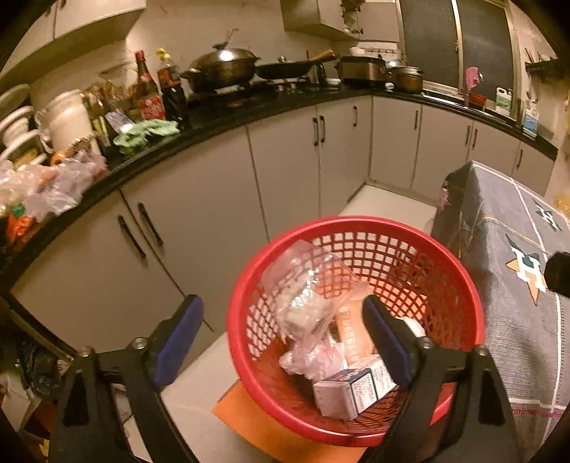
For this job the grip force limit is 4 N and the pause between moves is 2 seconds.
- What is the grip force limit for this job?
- The grip force limit is 4 N.
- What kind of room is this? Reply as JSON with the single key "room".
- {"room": "kitchen"}
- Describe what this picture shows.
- A red basket holding plastic bags and a small box sits in a kitchen with grey cabinets, a dark countertop, pans and bottles, with black gripper fingers in the foreground.
- please estimate depth for the round red plastic lattice basket at <356, 228>
Use a full sentence.
- Seen from the camera, the round red plastic lattice basket at <356, 228> lies at a depth of 0.224m.
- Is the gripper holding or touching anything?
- The gripper's fingers are open and it isn't holding anything.
